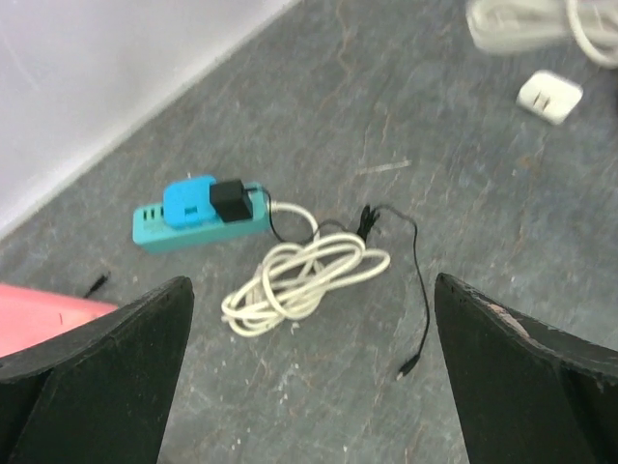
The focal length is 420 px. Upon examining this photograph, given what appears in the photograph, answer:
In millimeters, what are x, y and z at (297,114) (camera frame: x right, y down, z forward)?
(-15, -160, 572)

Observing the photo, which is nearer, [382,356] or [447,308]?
[447,308]

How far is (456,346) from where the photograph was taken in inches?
4.94

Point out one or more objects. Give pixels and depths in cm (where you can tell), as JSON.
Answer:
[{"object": "teal socket strip", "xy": [154, 227], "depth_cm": 48.9}, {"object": "thin black lead", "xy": [427, 314]}, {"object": "black plug", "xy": [232, 200], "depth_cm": 43.5}, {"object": "coiled white cable", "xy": [288, 285]}, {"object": "blue adapter", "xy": [188, 200], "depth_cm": 47.8}]

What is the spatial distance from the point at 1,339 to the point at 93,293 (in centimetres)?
10.6

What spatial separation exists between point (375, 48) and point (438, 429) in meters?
0.503

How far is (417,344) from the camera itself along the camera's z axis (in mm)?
421

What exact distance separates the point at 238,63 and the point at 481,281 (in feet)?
1.522

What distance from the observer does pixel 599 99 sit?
0.516m

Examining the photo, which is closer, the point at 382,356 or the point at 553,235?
the point at 382,356

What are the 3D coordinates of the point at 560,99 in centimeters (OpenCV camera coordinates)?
(30.9, -16.3, 50.3)

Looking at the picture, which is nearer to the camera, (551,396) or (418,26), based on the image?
(551,396)

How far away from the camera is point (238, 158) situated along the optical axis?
0.554 metres

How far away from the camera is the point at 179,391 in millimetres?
435

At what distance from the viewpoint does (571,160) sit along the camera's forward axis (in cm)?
48.5

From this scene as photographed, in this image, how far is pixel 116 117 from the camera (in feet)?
1.964

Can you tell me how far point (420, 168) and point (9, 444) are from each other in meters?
0.495

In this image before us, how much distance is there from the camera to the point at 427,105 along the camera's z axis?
1.800 feet
